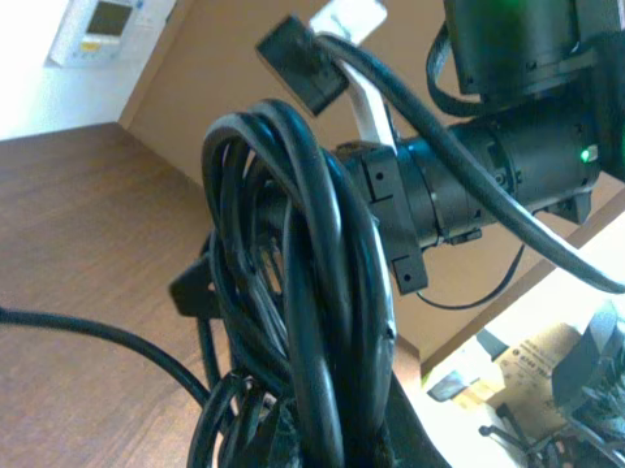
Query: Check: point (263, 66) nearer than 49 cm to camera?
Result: No
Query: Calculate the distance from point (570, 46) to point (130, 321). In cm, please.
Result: 53.8 cm
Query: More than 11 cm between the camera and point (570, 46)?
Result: Yes
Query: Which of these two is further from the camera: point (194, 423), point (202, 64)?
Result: Point (202, 64)
